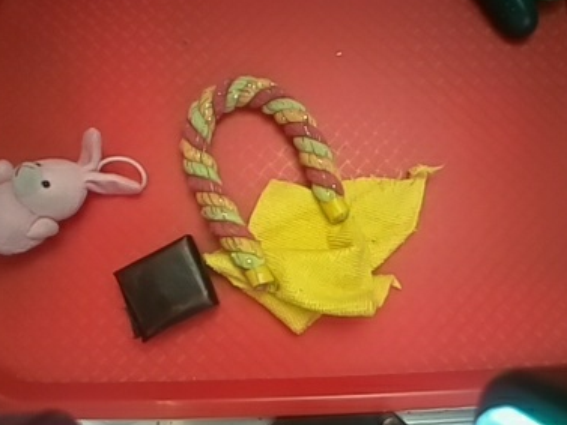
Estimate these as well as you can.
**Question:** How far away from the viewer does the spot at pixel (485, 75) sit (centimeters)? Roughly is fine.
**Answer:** 31

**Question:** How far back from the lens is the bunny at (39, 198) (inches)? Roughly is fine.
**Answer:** 11

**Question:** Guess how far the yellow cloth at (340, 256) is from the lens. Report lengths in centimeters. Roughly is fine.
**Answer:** 27

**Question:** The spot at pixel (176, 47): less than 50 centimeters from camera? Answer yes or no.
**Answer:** Yes.

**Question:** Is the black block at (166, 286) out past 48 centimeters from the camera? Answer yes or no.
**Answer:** No.

